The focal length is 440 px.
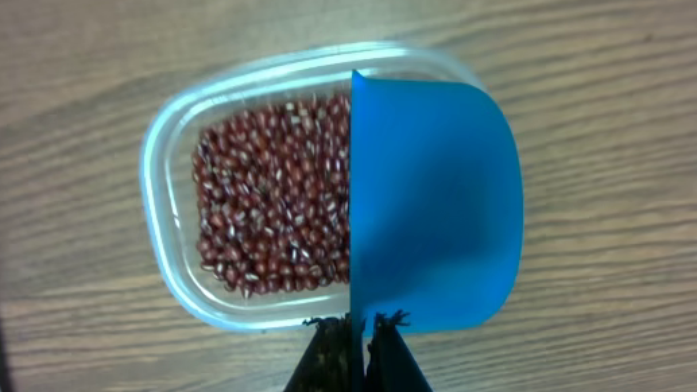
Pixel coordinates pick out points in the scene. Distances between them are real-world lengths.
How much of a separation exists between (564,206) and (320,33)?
0.18m

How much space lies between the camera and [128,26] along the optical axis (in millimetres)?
261

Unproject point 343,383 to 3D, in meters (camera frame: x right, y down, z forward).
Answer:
(-0.001, 0.028, 0.066)

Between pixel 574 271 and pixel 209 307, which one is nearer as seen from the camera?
pixel 209 307

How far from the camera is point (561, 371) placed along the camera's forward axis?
0.27m

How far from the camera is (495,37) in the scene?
0.25m

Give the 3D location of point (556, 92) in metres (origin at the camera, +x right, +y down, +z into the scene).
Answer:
(0.123, -0.061, 0.250)

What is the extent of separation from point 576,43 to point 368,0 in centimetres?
12.4

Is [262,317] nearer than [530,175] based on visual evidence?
Yes

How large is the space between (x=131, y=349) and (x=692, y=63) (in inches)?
15.04

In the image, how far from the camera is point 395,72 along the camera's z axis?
19.4 centimetres

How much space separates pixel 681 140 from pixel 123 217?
339 millimetres

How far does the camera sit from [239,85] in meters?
0.19

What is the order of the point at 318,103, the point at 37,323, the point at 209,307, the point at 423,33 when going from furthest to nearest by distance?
the point at 37,323 → the point at 423,33 → the point at 318,103 → the point at 209,307

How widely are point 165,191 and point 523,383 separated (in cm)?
23.5

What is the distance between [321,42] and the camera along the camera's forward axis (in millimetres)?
255

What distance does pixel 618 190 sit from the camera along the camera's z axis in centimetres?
25.3

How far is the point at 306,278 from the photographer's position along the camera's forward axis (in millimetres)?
214

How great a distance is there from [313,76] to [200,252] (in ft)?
0.33

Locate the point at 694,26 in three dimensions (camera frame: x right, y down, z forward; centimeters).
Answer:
(20.3, -10.0, 24.1)

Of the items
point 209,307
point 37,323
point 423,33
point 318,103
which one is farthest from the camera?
point 37,323

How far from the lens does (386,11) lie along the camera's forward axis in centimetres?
25.1
